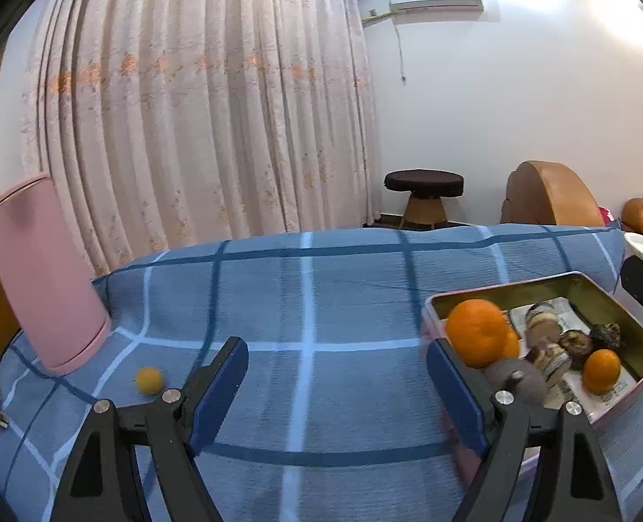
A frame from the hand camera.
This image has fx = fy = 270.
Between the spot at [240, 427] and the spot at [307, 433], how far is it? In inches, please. 1.9
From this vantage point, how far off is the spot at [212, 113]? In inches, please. 39.2
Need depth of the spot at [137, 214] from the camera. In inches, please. 31.9
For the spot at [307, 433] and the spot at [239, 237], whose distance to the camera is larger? spot at [239, 237]
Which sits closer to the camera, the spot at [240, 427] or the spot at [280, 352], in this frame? spot at [240, 427]
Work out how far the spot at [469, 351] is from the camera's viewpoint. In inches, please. 5.6
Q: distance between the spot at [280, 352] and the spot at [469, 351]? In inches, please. 6.1
